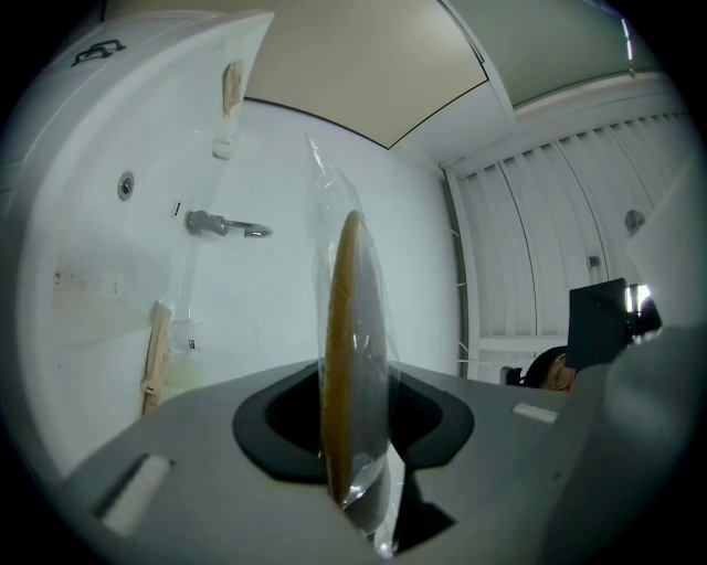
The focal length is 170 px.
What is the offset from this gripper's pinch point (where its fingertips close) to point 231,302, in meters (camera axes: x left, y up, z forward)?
(0.401, -0.019, 0.351)

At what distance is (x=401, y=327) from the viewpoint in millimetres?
905

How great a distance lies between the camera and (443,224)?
1456mm

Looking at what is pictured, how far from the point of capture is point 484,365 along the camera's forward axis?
1181 mm

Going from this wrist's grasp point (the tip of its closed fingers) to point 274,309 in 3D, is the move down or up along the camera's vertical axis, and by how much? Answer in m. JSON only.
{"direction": "down", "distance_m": 0.048}

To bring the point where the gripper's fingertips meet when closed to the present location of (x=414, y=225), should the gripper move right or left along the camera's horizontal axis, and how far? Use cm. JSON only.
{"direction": "right", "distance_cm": 42.7}

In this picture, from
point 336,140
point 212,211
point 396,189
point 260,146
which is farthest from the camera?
point 396,189

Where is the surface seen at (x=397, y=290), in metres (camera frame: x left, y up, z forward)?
(-0.241, -0.059, 0.918)

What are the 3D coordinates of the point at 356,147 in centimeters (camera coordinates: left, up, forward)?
(-1.2, 85.3, 90.0)

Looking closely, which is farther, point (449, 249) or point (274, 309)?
point (449, 249)

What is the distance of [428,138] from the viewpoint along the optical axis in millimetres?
1196

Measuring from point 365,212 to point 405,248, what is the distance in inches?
14.11

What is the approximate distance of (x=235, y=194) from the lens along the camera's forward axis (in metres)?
0.491

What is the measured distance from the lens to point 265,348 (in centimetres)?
50.3

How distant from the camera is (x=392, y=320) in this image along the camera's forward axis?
869 millimetres

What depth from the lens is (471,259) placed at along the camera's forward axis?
4.536 ft

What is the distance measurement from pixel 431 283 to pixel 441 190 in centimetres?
117.9

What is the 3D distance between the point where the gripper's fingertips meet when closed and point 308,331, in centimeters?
54.2

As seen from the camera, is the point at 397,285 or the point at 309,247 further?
the point at 397,285

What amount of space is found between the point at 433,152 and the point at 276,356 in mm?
2118

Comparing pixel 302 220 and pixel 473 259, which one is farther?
pixel 473 259

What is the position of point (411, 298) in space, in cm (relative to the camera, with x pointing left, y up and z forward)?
(-35.1, -11.2, 99.0)

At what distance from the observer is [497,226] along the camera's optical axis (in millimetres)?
1281

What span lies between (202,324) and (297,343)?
1.064ft

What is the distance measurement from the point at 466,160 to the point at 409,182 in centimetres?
99.9

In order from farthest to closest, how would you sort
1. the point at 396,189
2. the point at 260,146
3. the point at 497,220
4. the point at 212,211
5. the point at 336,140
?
1. the point at 497,220
2. the point at 396,189
3. the point at 336,140
4. the point at 260,146
5. the point at 212,211

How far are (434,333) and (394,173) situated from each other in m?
1.213
